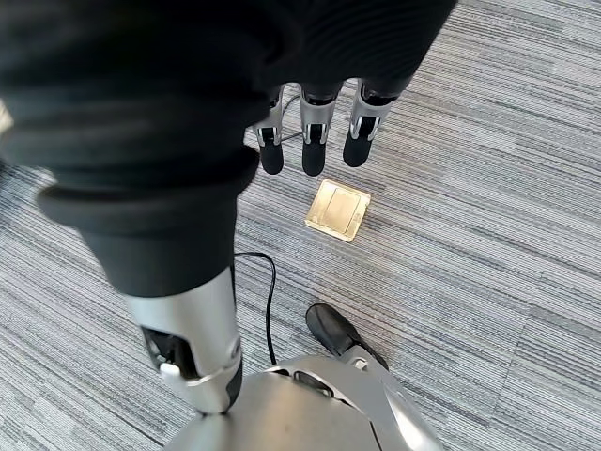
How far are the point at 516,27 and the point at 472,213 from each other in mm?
385

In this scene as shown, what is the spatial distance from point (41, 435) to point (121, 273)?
2.785ft

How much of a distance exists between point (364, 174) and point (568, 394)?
52.0 centimetres

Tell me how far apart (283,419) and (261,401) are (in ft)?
0.042

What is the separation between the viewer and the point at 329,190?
60.0 cm

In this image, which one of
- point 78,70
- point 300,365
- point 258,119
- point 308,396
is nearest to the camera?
point 78,70

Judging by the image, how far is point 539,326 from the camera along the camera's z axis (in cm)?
51.9

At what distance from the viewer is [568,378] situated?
50.2cm

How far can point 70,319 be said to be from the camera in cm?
65.3

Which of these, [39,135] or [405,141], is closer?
[39,135]

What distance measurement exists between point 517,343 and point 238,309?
510 mm

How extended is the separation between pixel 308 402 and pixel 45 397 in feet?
2.516

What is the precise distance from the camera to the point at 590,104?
543mm

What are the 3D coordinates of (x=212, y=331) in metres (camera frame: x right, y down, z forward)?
(-0.019, 0.024, 0.076)

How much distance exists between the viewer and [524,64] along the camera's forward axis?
0.571 meters

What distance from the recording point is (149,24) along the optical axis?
40 mm

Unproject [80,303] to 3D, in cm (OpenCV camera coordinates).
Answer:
(-45.3, 14.3, 65.6)

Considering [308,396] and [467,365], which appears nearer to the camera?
[308,396]

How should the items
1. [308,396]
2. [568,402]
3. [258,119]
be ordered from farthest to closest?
[568,402]
[308,396]
[258,119]

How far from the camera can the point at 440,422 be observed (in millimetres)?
528

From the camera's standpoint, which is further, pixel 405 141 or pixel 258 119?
pixel 405 141

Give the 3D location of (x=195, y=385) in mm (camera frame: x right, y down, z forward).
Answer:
(-25, 41, 83)

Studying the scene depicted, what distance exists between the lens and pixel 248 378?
151 mm
